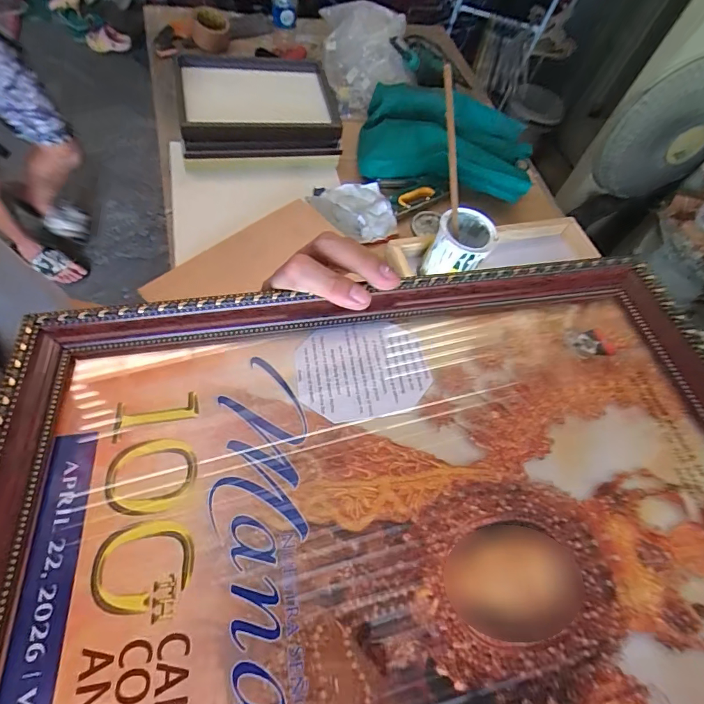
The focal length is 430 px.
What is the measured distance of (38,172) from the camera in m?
1.332

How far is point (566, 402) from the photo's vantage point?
0.246 metres

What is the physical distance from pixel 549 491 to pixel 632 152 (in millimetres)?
1503

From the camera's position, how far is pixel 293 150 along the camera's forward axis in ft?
3.034

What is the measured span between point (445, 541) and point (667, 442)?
0.454 feet

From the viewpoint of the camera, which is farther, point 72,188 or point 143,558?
point 72,188

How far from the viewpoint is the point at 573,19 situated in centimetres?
196.5

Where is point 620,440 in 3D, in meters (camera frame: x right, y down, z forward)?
(0.147, 0.049, 0.234)

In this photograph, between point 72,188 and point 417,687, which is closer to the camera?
point 417,687

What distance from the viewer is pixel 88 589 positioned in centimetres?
18.7

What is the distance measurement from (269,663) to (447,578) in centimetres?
8.2

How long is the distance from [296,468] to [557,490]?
0.438 feet

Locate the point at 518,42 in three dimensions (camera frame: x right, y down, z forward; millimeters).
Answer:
(783, -1458, 2009)

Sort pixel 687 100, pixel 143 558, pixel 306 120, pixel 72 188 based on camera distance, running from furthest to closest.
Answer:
pixel 72 188 > pixel 687 100 > pixel 306 120 > pixel 143 558

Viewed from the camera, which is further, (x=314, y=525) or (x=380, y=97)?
(x=380, y=97)

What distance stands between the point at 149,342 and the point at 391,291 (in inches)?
5.90

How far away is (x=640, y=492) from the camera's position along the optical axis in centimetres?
21.8

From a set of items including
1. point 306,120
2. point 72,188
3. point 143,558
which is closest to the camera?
point 143,558

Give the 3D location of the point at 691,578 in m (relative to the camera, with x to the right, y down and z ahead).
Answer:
(0.156, 0.104, 0.195)

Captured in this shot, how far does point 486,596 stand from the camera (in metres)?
0.188

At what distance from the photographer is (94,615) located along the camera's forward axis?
18.2 cm

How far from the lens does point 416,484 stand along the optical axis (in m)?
0.216

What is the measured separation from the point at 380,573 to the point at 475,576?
43mm
